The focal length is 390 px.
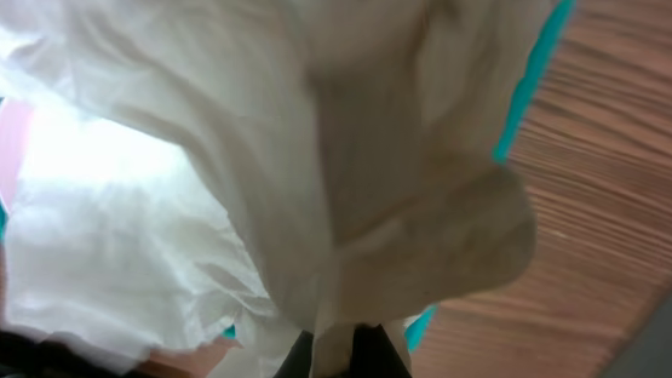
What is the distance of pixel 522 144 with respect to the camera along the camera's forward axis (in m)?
0.207

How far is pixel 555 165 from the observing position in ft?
0.689

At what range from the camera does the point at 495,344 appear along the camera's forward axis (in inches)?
11.00

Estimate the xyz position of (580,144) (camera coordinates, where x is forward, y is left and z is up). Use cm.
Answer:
(20.2, -12.9, 2.3)

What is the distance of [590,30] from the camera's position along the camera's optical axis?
0.176 meters

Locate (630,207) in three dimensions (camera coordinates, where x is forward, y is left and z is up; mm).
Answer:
(215, -165, -11)

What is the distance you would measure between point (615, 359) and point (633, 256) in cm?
8.6

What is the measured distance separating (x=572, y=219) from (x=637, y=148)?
0.166 feet

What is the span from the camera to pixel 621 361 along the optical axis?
10.20 inches

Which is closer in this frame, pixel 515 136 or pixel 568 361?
pixel 515 136

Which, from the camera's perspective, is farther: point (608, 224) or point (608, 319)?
point (608, 319)

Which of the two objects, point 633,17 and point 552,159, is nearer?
point 633,17

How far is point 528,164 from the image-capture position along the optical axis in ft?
0.695

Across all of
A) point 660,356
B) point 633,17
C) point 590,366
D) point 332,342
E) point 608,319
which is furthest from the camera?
point 590,366

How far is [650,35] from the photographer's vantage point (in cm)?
17.3

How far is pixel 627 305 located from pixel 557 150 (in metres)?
0.124

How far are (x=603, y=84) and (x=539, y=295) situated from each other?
0.137 metres

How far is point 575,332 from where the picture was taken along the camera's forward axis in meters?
0.263

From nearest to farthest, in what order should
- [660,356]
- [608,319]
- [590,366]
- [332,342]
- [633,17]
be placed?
[332,342] → [633,17] → [660,356] → [608,319] → [590,366]

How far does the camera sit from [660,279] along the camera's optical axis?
23.4cm

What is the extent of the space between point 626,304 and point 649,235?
54mm

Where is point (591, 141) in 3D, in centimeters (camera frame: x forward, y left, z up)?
(20.0, -13.3, 2.5)

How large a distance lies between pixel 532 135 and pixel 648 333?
0.516 ft
